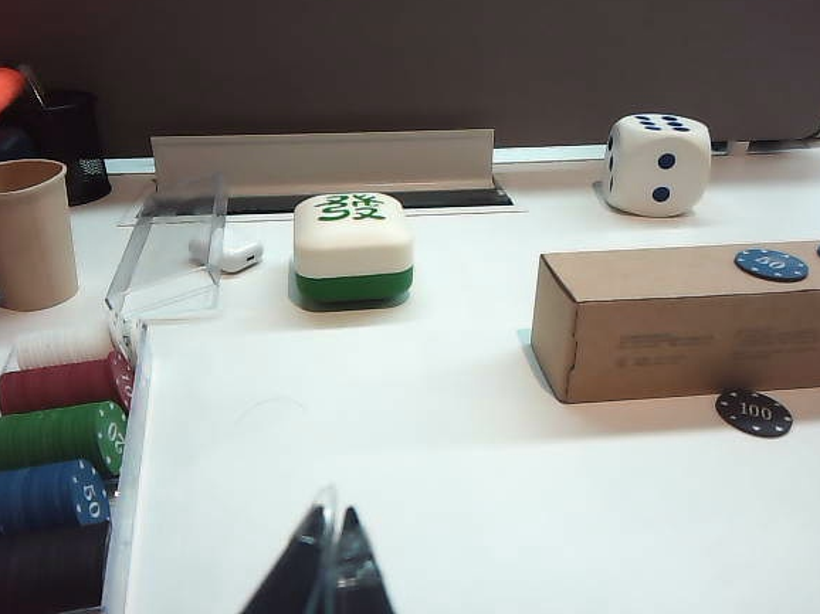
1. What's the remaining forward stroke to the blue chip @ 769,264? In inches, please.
The approach depth from the fingertips to the blue chip @ 769,264 is about 11 in.
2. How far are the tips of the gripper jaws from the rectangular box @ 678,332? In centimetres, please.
The gap between the jaw tips and the rectangular box @ 678,332 is about 32 cm.
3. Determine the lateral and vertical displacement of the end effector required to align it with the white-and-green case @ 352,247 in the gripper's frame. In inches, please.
The in-plane displacement from the gripper axis to the white-and-green case @ 352,247 amounts to 1 in left and 5 in down.
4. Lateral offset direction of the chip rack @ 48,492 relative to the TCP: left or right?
The chip rack @ 48,492 is positioned to the gripper's left.
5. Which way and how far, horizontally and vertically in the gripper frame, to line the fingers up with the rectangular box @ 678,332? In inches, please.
To line the gripper up with the rectangular box @ 678,332 in its own frame, it should move 7 in right and 5 in down.
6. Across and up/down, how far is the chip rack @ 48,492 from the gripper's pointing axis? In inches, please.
The alignment correction needed for the chip rack @ 48,492 in the gripper frame is 5 in left and 5 in down.
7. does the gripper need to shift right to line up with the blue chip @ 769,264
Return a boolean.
true
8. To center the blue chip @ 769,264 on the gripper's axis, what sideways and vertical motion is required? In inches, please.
The sideways and vertical offset from the gripper's axis to the blue chip @ 769,264 is 9 in right and 4 in down.
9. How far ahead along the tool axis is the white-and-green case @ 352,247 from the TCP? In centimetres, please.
Along where the gripper points, the separation between its tips and the white-and-green case @ 352,247 is 34 cm.
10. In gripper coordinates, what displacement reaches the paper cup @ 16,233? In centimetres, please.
Measured from the fingertips in the tool frame, the paper cup @ 16,233 lies 25 cm left, 11 cm down and 34 cm forward.
